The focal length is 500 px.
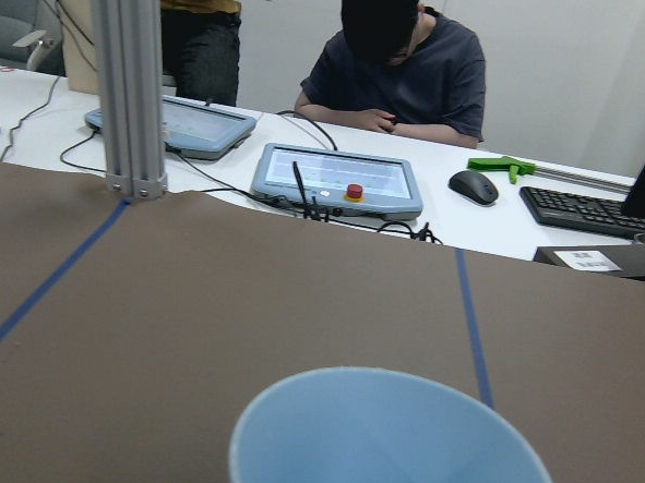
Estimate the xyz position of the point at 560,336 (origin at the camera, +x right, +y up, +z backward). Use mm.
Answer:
(237, -95, -502)

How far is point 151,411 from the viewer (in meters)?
0.36

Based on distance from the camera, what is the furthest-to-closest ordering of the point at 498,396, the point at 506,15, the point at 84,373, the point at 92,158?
1. the point at 506,15
2. the point at 92,158
3. the point at 498,396
4. the point at 84,373

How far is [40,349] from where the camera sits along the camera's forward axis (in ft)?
1.30

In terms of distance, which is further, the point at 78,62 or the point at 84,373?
the point at 78,62

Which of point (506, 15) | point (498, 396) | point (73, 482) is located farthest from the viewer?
point (506, 15)

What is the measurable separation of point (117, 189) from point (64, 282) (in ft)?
0.55

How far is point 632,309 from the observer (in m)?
0.56

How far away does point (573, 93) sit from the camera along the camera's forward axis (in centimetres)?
227.6

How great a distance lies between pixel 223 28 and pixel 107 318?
4.368ft

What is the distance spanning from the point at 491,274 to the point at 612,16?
2.09 m

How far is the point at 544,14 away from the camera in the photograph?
213.6 centimetres

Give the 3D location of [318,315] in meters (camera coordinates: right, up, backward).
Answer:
(-0.004, -0.071, -0.478)

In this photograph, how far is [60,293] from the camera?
1.483 feet

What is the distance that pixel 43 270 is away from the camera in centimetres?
47.6

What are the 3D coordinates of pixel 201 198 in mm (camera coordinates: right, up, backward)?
(-152, 54, -633)

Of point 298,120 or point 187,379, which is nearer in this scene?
point 187,379

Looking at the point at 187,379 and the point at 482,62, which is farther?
the point at 482,62

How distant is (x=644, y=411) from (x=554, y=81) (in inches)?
85.27

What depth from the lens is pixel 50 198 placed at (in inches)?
23.01

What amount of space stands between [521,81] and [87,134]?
1.94 meters

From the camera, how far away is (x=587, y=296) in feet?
1.88

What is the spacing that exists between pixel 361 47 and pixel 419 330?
3.205 feet
